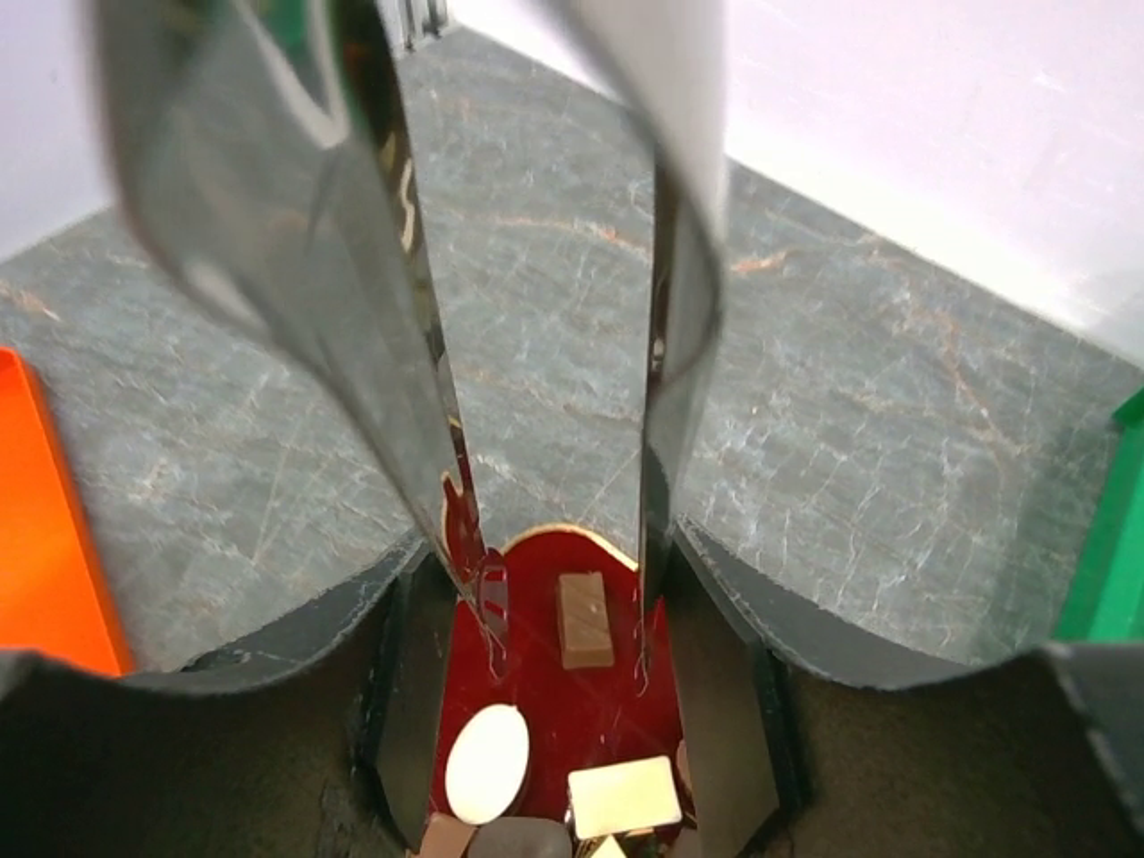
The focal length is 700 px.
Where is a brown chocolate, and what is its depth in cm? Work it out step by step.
Pixel: (581, 603)
Edges: (579, 575), (589, 667)
Size in the image = √((589 - 579)² + (667 - 575)²) = 93 px
True size ≈ 3.6 cm
Distance from the camera = focal length × true size / size in the image = 700 × 3.6 / 93 = 27.1 cm
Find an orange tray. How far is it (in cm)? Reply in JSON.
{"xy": [58, 608], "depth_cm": 29.2}
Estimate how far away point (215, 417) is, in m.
0.348
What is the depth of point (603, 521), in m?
0.320
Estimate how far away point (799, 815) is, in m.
0.065
